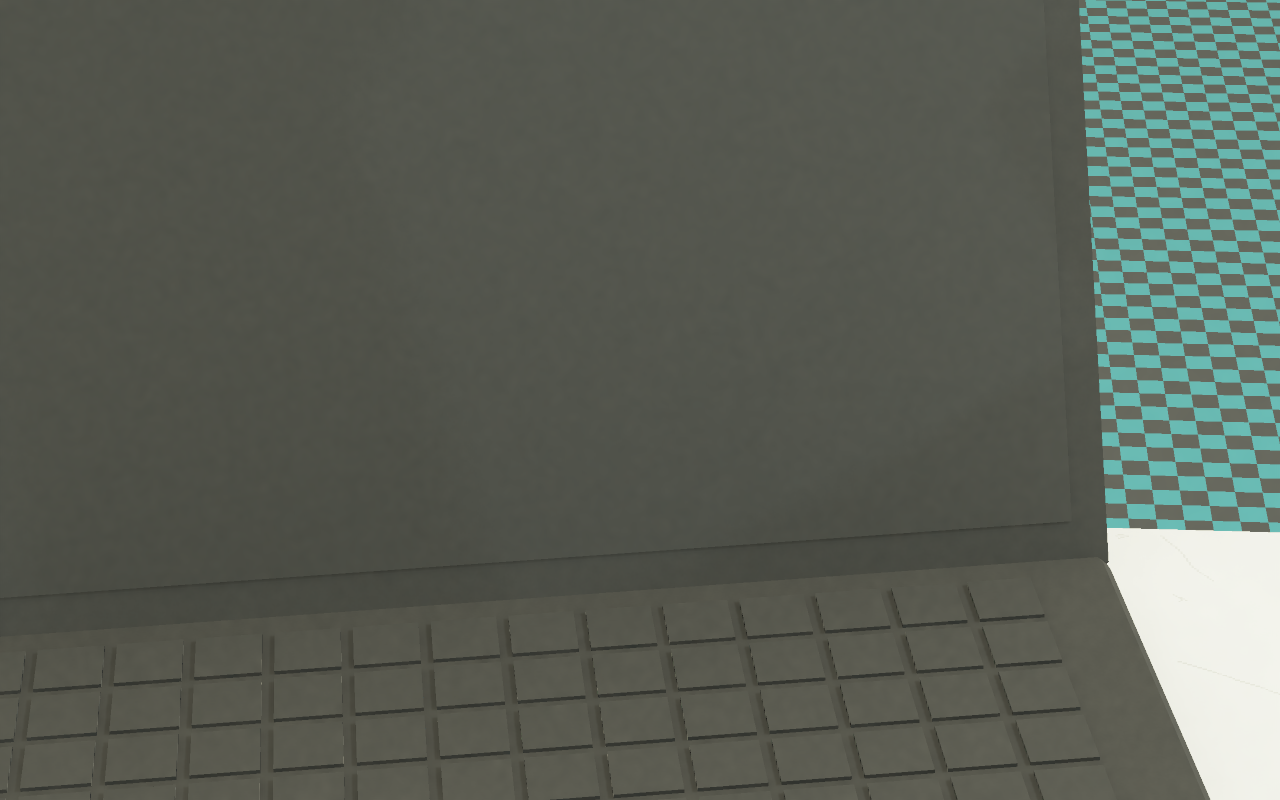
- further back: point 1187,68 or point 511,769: Point 1187,68.
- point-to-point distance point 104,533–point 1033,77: 10.1 in.
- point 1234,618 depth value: 28.7 in.
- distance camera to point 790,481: 28.5 in.
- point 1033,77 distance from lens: 28.5 in.
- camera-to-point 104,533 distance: 28.0 in.
